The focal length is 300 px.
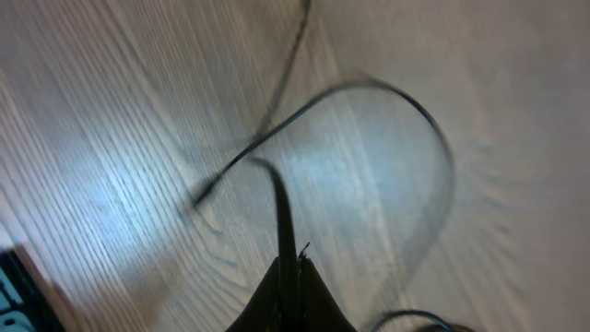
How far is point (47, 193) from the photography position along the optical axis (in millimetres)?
291

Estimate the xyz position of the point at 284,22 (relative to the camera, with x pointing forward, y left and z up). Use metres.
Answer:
(0.264, 0.010, 0.127)

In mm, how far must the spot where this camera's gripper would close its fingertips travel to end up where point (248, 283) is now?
246

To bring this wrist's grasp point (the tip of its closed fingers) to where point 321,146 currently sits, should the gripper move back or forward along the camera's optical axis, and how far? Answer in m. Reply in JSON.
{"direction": "forward", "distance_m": 0.194}

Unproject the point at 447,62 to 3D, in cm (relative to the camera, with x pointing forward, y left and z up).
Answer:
(27.6, -14.1, 9.7)

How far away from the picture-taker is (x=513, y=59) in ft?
0.911

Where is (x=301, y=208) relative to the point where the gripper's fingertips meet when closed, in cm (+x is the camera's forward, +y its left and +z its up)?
(20.7, -0.7, -0.9)

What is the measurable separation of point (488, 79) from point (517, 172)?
0.331 feet

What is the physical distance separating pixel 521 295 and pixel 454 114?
0.224 m

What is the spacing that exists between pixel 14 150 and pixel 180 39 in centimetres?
19.3

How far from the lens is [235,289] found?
320mm

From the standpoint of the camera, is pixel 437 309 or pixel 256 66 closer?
pixel 256 66

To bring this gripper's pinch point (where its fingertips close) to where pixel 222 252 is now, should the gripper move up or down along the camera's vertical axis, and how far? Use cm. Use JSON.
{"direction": "down", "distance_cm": 5.5}

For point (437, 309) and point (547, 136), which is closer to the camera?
point (547, 136)

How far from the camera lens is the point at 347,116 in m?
0.284

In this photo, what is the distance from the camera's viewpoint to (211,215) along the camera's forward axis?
11.85 inches

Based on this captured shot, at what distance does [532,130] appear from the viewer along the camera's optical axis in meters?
0.293

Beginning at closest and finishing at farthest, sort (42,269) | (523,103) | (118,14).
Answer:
(118,14)
(523,103)
(42,269)

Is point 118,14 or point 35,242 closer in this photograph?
point 118,14

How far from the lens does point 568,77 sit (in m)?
0.283

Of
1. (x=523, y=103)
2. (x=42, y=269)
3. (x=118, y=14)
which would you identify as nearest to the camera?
(x=118, y=14)

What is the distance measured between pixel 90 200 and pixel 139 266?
83mm

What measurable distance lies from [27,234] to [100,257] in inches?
2.94

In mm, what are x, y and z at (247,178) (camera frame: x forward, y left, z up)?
(294, 47, -12)

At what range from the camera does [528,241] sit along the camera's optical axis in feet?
1.046

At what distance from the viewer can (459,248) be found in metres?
0.318

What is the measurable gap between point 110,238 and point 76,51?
0.181m
